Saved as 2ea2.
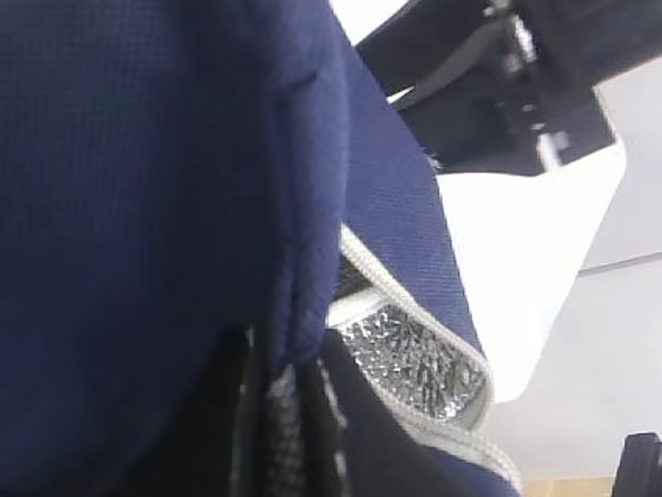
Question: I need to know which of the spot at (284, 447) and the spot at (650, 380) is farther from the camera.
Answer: the spot at (650, 380)

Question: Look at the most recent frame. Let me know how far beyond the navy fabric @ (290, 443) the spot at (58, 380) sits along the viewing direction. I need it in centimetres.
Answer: about 3.0 cm

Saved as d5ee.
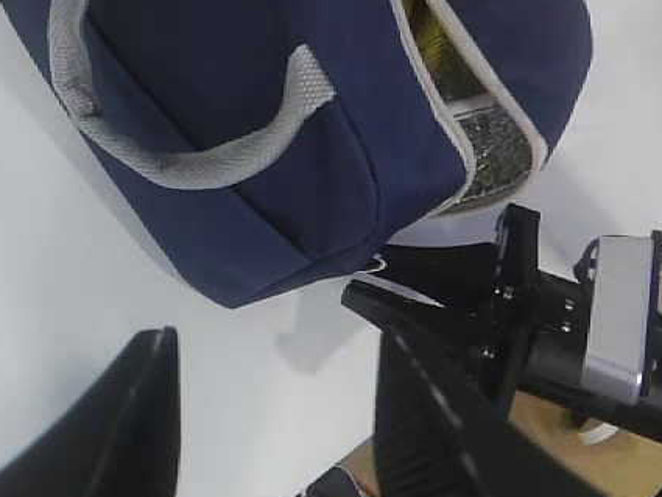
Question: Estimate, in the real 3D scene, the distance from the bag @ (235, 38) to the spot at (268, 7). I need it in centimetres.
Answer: about 2.1 cm

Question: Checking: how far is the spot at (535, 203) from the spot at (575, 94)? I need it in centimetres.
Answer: about 22.5 cm

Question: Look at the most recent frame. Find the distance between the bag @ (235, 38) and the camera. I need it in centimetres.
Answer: about 27.1 cm

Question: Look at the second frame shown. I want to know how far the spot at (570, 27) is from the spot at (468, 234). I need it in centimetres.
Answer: about 21.1 cm

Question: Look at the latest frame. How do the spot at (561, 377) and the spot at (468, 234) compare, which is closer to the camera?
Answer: the spot at (561, 377)

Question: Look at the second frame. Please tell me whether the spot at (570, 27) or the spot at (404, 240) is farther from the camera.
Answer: the spot at (404, 240)

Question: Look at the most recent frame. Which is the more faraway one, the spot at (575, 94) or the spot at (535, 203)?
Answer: the spot at (535, 203)

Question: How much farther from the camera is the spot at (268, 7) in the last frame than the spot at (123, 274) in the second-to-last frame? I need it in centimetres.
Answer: 13.7 cm

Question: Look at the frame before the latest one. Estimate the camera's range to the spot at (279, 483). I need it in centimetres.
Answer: about 9.6 cm

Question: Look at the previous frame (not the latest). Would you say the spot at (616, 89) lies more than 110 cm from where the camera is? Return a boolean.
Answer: false

